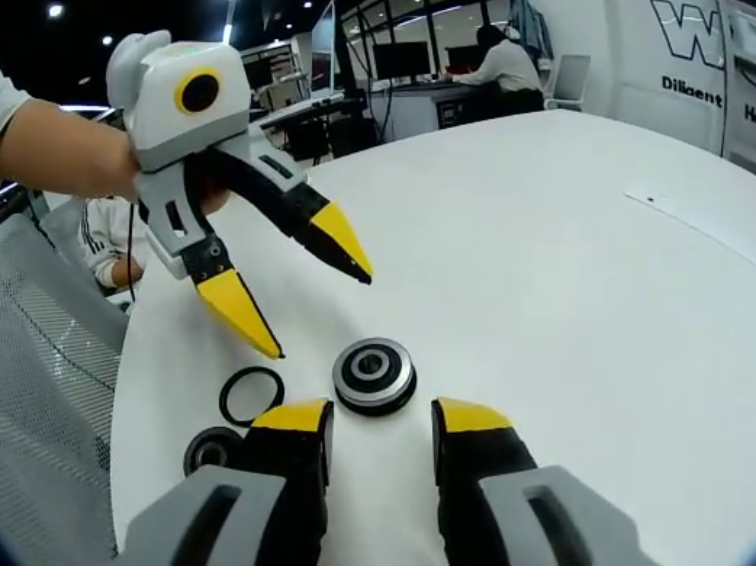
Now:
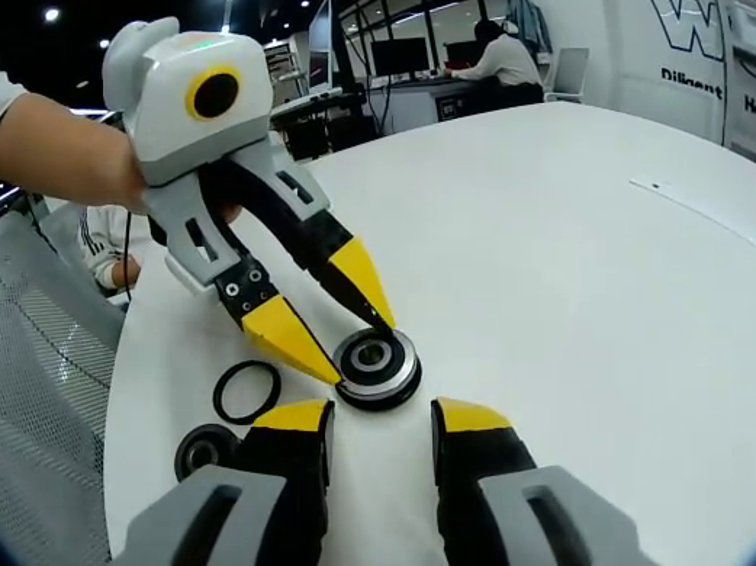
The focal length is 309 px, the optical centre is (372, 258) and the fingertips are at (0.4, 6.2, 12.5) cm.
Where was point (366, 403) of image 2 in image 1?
[365, 409]
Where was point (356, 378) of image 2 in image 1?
[355, 385]
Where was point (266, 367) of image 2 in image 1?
[269, 373]
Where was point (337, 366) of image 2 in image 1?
[338, 374]
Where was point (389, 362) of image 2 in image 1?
[387, 371]
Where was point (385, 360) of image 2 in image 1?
[383, 369]
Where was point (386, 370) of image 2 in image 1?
[384, 379]
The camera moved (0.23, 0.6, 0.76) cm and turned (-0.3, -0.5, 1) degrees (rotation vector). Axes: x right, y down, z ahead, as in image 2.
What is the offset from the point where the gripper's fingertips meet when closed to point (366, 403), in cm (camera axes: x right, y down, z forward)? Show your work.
Same point in image 1: (365, 409)
Lens distortion: small
Without the rotation = (365, 409) rotated by (0.3, 0.5, -1) degrees = (370, 407)
Shift in x = 370 − 366 = 4 px, too small to triangulate
Depth by eye ≈ 12.8 cm
Right of the camera ≈ -0.3 cm
Down from the camera ≈ 6.5 cm
Offset = (right, down, depth) − fingertips = (-0.3, 6.5, 12.8) − (0.4, 6.2, 12.5) = (-0.7, 0.3, 0.3) cm
Between the fingers? yes
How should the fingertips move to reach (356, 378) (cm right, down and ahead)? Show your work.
Same point in image 1: (355, 385)
Lens distortion: small
Without the rotation = (355, 385) rotated by (0.3, 0.5, -1) degrees = (360, 383)
Shift in y = 383 − 378 = 5 px, too small to triangulate
Depth by eye ≈ 13.2 cm
Right of the camera ≈ -0.7 cm
Down from the camera ≈ 5.4 cm
Offset = (right, down, depth) − fingertips = (-0.7, 5.4, 13.2) − (0.4, 6.2, 12.5) = (-1.1, -0.8, 0.7) cm
Between the fingers? maybe
